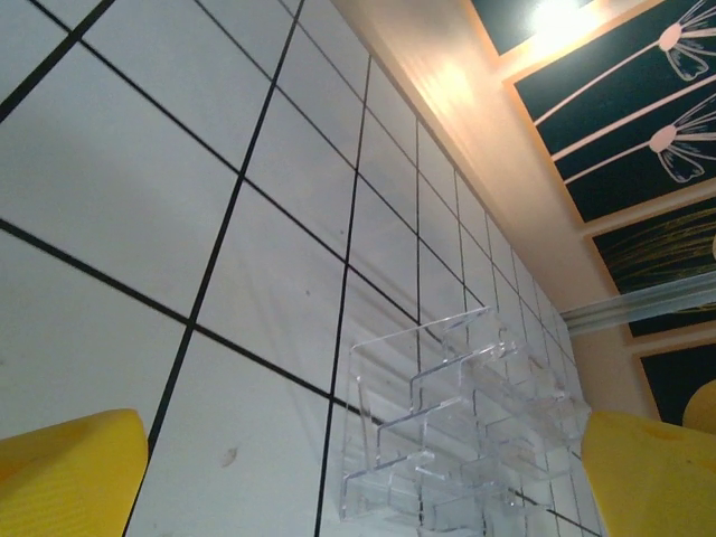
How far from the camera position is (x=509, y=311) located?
0.610 m

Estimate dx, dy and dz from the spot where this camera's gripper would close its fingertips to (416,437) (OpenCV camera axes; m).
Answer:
(0.042, 0.086, 0.224)

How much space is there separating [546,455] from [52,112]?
0.587 meters

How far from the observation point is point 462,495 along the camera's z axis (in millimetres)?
344

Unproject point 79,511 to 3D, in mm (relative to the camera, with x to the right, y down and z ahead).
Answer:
(-47, 41, 74)

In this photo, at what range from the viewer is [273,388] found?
0.226 metres

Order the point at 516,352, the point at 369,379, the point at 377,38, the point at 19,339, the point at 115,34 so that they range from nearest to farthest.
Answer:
the point at 19,339, the point at 115,34, the point at 369,379, the point at 377,38, the point at 516,352

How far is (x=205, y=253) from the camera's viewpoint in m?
0.219

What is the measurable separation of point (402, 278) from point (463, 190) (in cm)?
28.9

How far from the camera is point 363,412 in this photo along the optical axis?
0.279 meters

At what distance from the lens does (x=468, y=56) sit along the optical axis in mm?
529

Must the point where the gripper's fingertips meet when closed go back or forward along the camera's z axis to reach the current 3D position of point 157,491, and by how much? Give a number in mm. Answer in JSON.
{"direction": "forward", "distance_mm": 70}

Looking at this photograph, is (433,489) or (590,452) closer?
(590,452)

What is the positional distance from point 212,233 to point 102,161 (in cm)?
5.8

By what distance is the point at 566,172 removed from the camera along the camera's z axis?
658mm

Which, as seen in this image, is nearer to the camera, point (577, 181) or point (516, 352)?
point (516, 352)

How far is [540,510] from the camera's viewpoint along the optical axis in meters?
0.462

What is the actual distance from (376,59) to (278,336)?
39.0 centimetres

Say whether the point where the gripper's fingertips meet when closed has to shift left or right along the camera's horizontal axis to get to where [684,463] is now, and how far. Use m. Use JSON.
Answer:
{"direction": "right", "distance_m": 0.050}

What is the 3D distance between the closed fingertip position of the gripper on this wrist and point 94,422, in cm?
5.2

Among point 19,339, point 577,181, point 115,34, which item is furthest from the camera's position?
point 577,181

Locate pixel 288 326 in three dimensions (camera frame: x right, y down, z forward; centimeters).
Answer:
(-3.8, 3.1, 24.9)

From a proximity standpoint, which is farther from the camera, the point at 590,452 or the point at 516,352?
the point at 516,352

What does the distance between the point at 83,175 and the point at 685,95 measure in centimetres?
67.2

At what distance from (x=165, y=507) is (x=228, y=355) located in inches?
2.67

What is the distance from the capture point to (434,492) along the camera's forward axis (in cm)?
31.6

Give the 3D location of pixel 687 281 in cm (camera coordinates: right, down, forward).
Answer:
(63.3, 2.0, 83.6)
